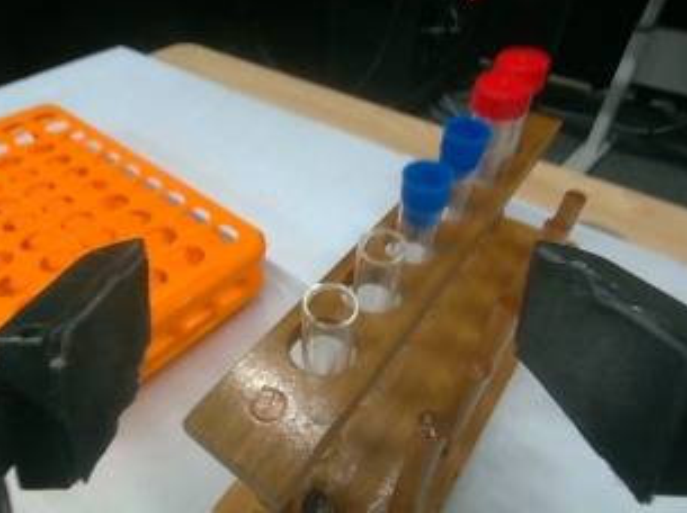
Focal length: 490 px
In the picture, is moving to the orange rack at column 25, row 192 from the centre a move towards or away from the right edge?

away from

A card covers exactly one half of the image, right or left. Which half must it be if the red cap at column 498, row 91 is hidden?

right

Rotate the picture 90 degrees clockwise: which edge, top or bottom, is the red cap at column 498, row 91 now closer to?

bottom

